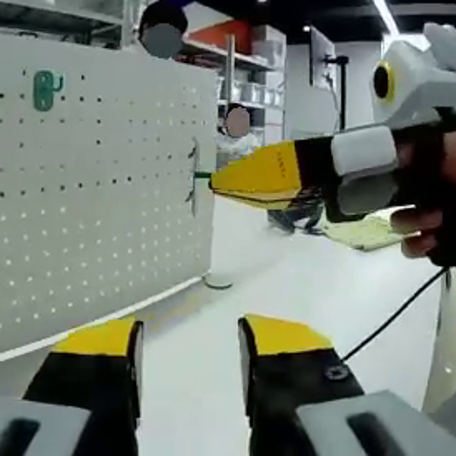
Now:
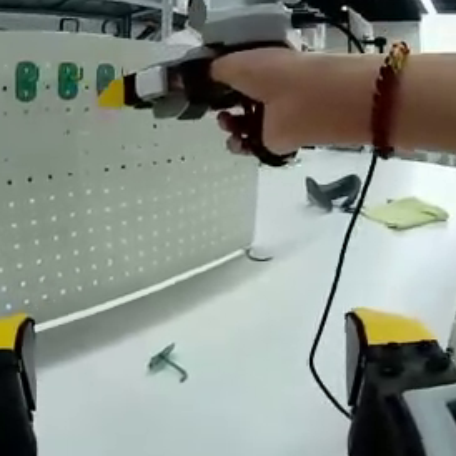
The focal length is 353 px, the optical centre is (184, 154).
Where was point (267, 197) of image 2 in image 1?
[223, 219]
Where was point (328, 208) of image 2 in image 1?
[290, 230]
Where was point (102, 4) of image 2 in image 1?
[62, 18]
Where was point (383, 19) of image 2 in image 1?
[346, 39]
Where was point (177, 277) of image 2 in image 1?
[138, 302]
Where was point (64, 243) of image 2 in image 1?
[17, 268]
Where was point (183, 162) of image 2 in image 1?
[145, 181]
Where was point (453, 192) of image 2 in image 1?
hidden
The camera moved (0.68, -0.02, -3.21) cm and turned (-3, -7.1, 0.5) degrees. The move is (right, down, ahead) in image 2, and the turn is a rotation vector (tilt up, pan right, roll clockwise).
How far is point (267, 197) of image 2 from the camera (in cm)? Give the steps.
Match in image 1: (223, 219)
Lens distortion: small
With the camera's turn undone = (223, 219) rotated by (3, 7.1, -0.5) degrees = (268, 201)
Shift in y = 201 - 197 = 4 px, too small to triangulate
Depth ≈ 105.1 cm
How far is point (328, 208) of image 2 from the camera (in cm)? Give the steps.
Match in image 1: (290, 230)
Lens distortion: too large to triangulate
Depth ≈ 91.1 cm
